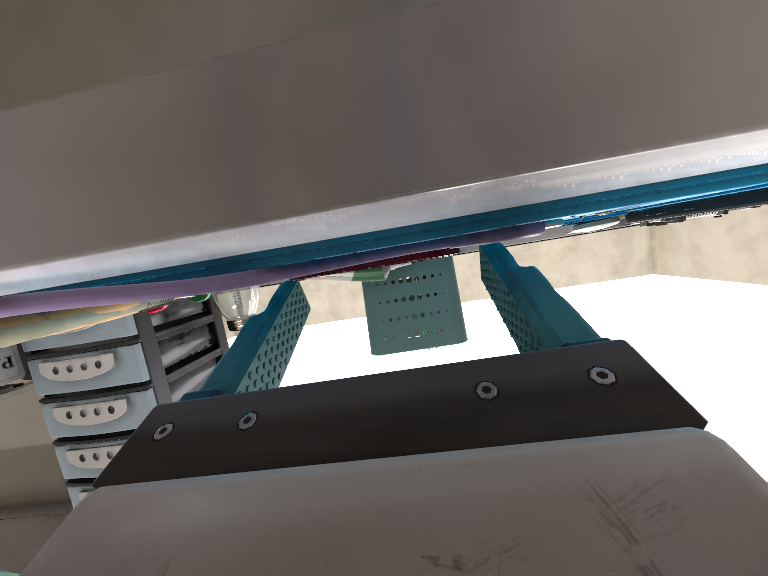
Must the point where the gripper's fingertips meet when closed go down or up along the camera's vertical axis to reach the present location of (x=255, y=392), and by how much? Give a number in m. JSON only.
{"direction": "down", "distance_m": 0.030}

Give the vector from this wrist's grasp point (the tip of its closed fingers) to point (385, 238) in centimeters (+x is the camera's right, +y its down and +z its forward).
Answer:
(-0.2, -0.9, -6.9)

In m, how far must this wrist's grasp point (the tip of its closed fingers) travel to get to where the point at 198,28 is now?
0.596

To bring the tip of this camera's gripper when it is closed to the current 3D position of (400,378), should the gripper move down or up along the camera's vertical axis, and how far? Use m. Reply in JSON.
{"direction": "down", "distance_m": 0.025}

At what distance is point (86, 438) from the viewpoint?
0.340 metres

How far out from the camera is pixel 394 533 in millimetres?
40

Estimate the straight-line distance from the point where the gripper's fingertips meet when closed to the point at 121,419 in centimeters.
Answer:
38.0

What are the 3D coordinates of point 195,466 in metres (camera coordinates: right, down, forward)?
(-0.036, 0.035, 0.057)

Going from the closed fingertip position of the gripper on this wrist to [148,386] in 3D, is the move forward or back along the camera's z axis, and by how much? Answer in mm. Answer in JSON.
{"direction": "forward", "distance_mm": 175}

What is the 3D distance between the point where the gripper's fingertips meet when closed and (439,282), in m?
0.250

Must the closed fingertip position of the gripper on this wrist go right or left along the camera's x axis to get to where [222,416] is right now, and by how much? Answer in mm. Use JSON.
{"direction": "left", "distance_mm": 39}

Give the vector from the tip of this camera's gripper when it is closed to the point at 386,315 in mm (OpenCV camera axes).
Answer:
(1, 42, 247)

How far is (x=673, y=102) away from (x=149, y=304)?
18.7cm

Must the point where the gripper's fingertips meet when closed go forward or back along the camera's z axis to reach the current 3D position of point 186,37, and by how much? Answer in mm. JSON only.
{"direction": "forward", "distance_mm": 319}

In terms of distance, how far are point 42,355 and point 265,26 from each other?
539 mm

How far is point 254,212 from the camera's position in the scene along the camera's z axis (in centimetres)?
4.0

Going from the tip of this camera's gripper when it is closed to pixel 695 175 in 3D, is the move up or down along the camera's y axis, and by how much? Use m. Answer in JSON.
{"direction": "up", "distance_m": 0.025}

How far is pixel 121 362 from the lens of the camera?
32.4cm

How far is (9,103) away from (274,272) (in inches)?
31.86

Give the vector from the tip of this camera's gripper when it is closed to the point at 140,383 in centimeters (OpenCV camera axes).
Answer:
(-28.1, 11.4, 18.4)
